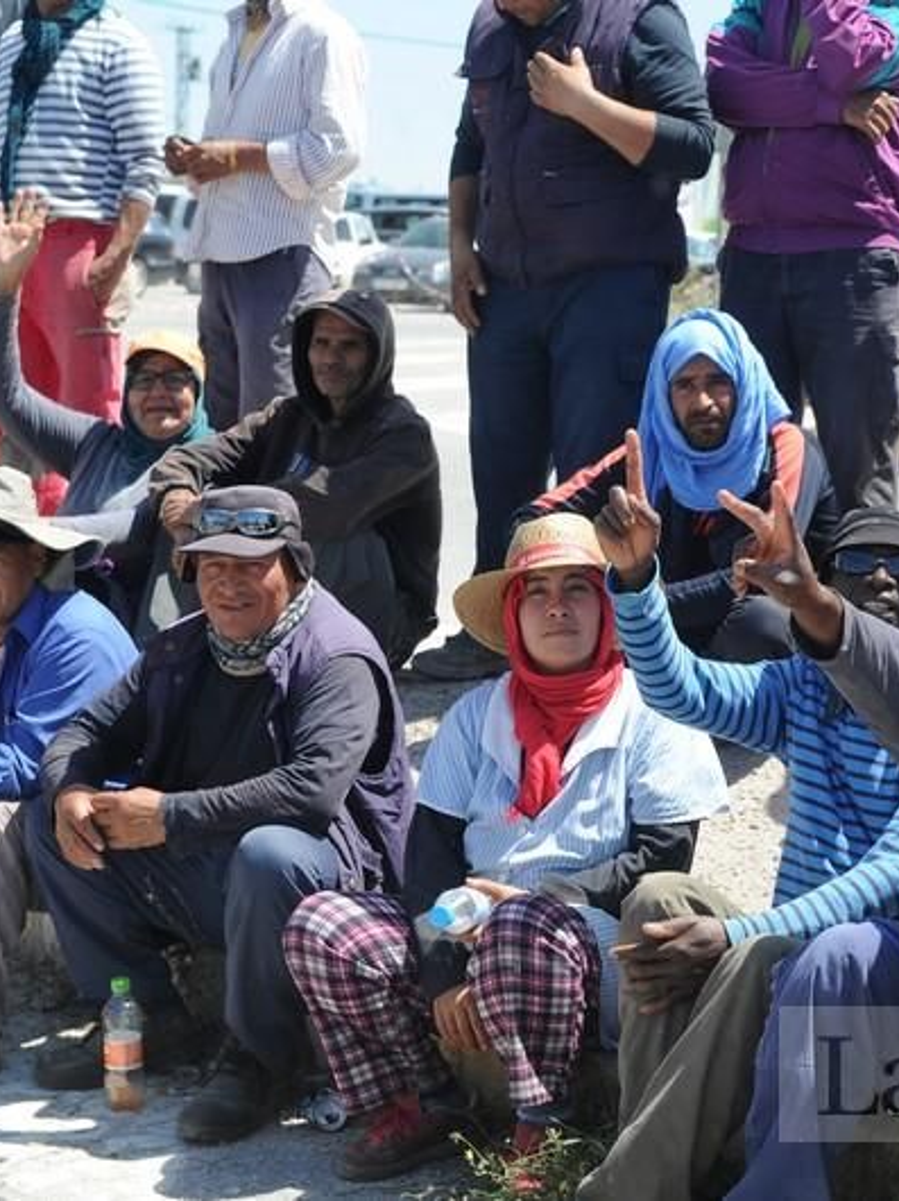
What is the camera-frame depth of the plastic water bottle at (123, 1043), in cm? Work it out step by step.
Edges: (120, 977), (124, 1110)
Physical span across the line of sight ~ 30.2 cm
Apparent span = sqrt((124 - 120)**2 + (1110 - 977)**2) = 133 px
Focal length ~ 2470 px
Depth = focal length * physical span / apparent span = 2470 * 30.2 / 133 = 560.9 cm
